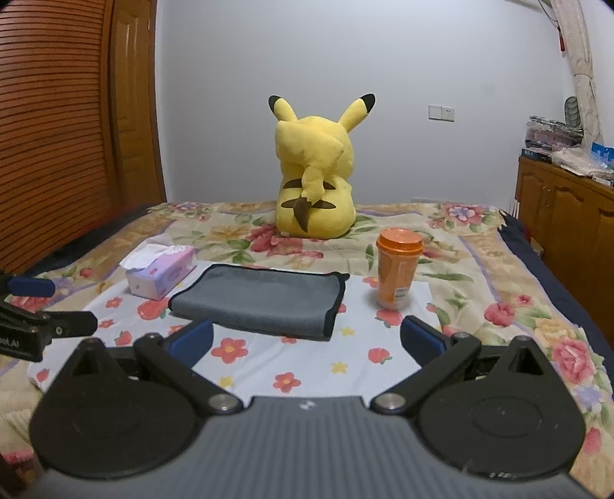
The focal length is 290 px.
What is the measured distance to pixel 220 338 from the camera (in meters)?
0.437

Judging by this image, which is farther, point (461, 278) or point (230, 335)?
point (461, 278)

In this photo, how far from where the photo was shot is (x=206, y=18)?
1415mm

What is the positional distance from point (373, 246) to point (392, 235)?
31.7cm

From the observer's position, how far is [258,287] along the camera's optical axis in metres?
0.561

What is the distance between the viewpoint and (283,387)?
0.350 m

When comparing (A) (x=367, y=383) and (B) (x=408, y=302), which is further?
(B) (x=408, y=302)

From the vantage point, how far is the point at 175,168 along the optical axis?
6.465 ft

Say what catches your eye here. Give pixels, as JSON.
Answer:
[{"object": "slatted wooden door", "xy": [58, 134]}]

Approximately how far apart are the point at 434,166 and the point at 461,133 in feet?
0.978

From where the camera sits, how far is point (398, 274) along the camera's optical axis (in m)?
0.465

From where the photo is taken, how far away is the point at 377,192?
180.0 centimetres

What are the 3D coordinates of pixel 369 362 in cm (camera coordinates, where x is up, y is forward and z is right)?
(-16.1, 38.9, 8.8)

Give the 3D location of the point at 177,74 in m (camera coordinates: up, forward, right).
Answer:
(1.316, 1.637, -0.975)

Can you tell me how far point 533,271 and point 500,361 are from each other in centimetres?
79.2

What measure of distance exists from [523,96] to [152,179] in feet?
8.931

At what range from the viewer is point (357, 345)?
1.392 feet
